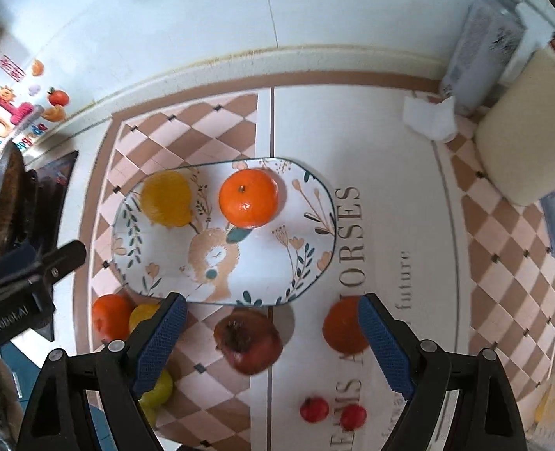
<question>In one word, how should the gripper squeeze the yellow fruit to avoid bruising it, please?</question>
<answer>Gently</answer>
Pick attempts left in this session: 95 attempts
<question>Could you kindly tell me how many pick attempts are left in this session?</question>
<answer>There are 95 attempts left in this session.</answer>
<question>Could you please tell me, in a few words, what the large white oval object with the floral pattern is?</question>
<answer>An oval plate</answer>
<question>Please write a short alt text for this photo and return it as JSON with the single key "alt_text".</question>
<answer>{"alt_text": "A black gripper above a kitchen surface with colourful fruit on and around a patterned dish"}</answer>
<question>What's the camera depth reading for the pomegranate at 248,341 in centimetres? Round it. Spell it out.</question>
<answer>Nineteen centimetres</answer>
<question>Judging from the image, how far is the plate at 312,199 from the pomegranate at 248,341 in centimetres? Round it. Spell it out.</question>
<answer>Fifteen centimetres</answer>
